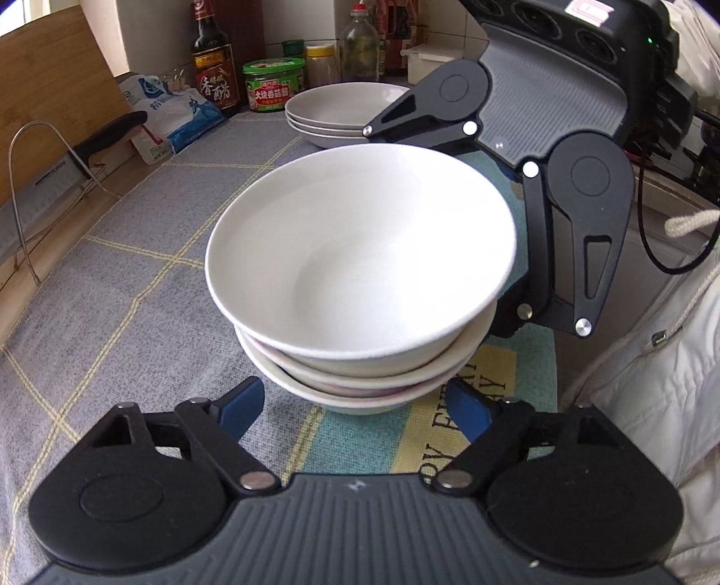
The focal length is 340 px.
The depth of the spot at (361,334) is 13.4 centimeters.
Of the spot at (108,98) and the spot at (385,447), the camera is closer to the spot at (385,447).
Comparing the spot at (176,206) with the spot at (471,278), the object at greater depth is the spot at (176,206).
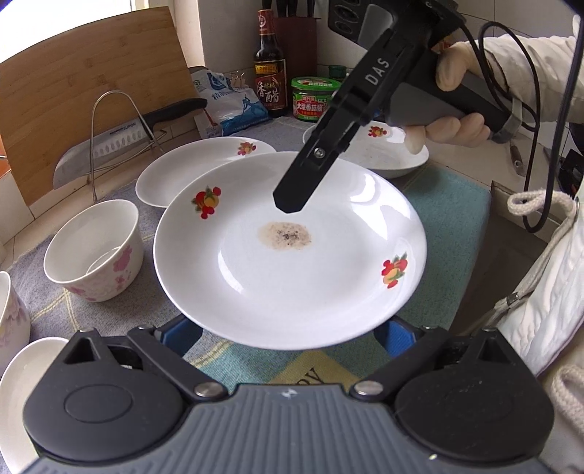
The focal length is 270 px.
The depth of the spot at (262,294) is 16.3 centimeters.
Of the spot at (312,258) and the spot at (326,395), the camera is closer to the spot at (326,395).
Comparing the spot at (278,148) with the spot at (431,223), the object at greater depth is the spot at (278,148).
